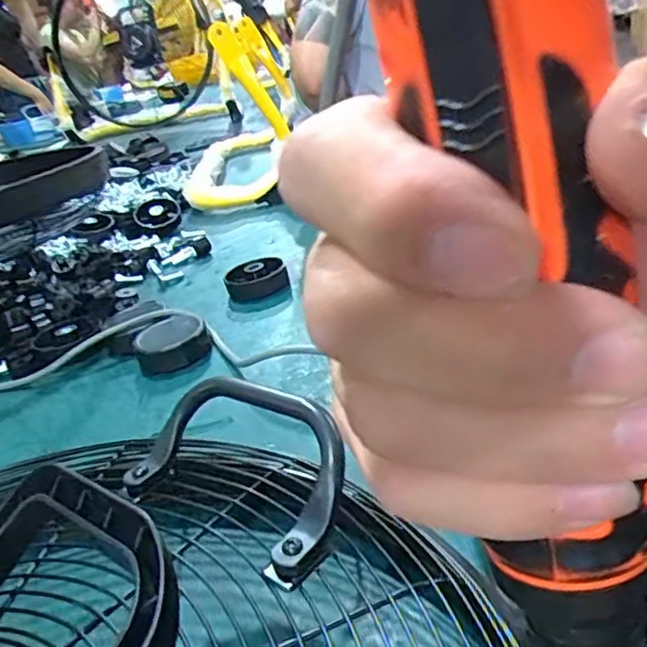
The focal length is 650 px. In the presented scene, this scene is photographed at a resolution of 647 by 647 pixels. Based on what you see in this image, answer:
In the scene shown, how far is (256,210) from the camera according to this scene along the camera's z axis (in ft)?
3.188

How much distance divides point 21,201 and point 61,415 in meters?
0.464

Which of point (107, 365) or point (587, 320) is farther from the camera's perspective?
point (107, 365)

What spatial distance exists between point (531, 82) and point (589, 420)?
58mm

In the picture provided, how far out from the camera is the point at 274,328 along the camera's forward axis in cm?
59.3

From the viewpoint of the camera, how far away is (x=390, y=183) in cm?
10.3

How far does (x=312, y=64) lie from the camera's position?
3.809ft

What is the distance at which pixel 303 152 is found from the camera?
11.9 centimetres

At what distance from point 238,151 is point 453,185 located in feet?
4.056

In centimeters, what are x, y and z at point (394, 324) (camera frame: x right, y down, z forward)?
(1.2, 0.0, 11.4)

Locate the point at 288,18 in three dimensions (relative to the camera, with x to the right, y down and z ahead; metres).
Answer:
(-0.117, -1.013, 2.172)

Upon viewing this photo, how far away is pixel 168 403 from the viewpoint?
51.7 centimetres

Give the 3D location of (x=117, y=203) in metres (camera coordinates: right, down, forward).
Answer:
(-0.344, -0.201, 1.091)

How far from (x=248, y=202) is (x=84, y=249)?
0.261m

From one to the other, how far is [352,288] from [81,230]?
2.742 feet

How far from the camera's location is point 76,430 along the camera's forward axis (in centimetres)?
51.0

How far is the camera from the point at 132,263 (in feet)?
2.584

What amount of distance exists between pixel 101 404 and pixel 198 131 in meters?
1.228

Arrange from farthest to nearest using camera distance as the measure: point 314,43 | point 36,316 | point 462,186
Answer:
1. point 314,43
2. point 36,316
3. point 462,186

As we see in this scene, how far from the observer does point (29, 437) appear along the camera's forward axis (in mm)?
511

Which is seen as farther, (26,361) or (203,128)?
(203,128)

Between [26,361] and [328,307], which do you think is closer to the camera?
[328,307]

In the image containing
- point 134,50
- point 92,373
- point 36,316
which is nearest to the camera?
point 92,373
